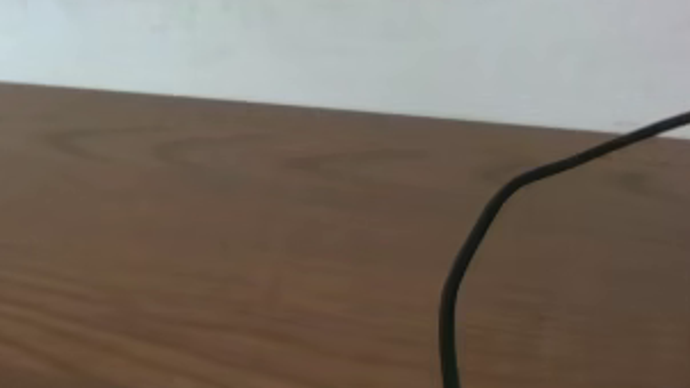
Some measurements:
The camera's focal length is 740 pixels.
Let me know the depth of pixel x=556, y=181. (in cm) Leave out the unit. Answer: 52.8
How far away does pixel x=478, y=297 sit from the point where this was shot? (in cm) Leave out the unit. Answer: 40.9
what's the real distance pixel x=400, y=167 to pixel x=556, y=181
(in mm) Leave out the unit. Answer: 104
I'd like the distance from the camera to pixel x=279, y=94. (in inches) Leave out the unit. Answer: 25.6
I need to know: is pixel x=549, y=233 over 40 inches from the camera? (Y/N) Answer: N
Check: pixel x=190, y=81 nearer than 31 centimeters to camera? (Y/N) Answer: N
